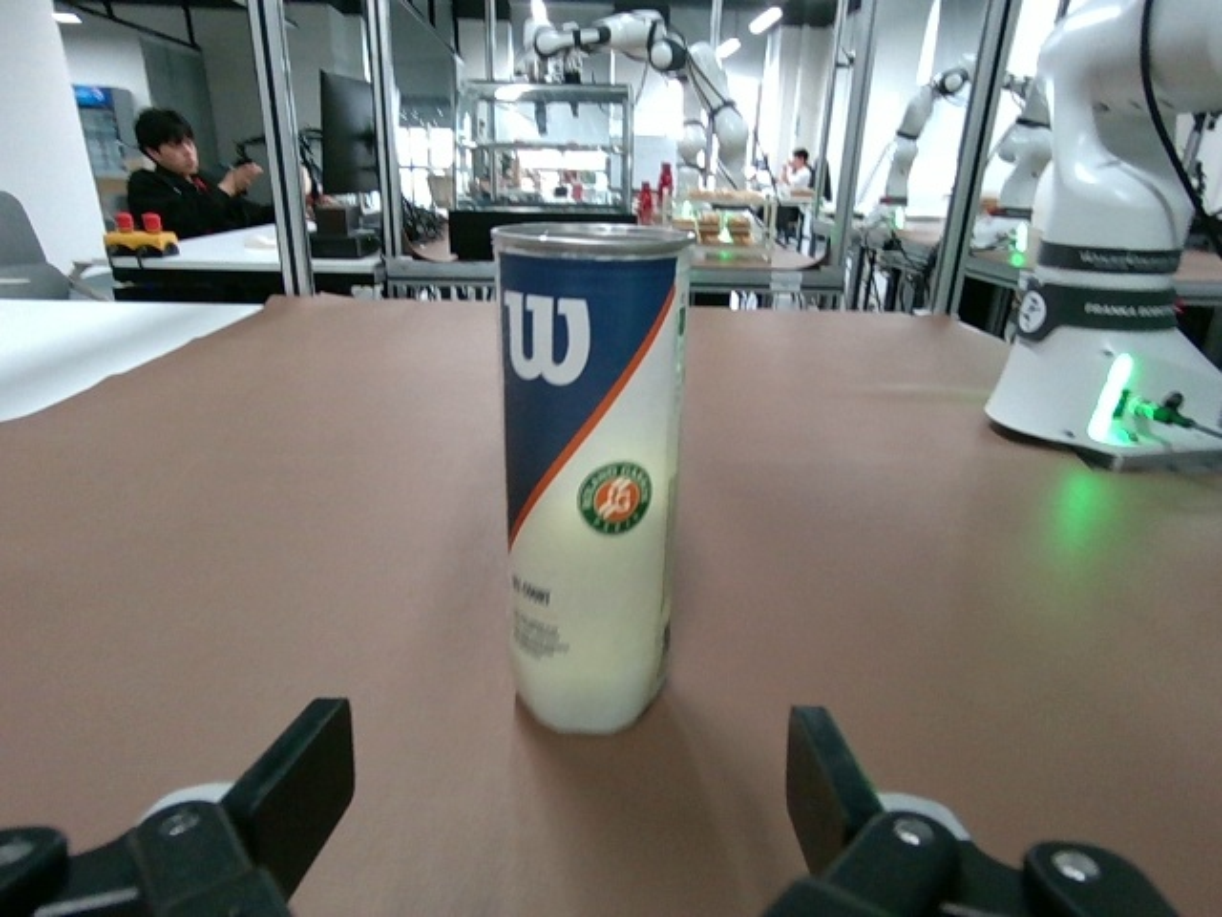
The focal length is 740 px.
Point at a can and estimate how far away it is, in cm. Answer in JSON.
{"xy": [592, 295], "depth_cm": 24.9}
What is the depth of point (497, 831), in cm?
27.8
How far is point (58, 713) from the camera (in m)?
0.330
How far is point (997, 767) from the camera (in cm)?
31.5
